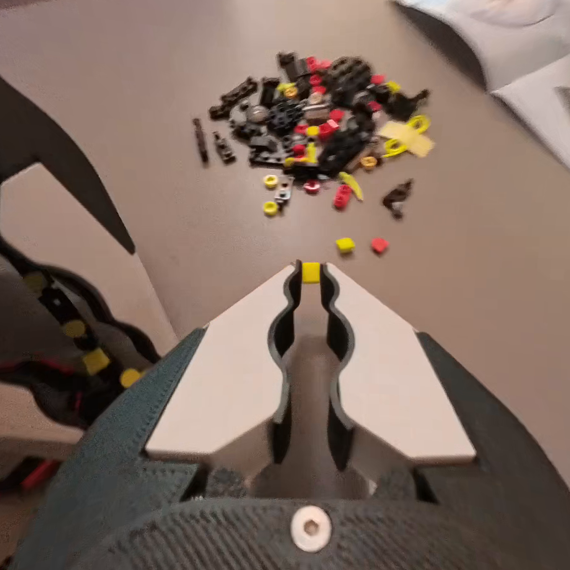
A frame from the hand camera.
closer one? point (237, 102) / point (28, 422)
point (28, 422)
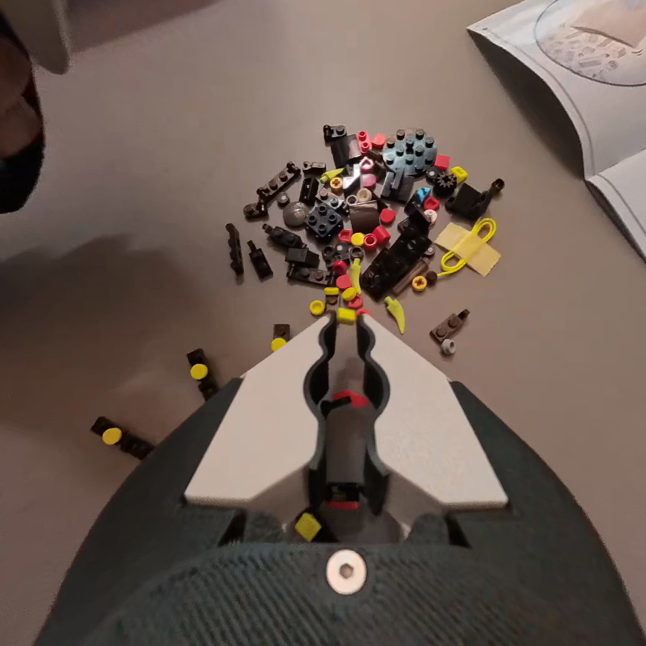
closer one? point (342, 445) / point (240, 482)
point (240, 482)
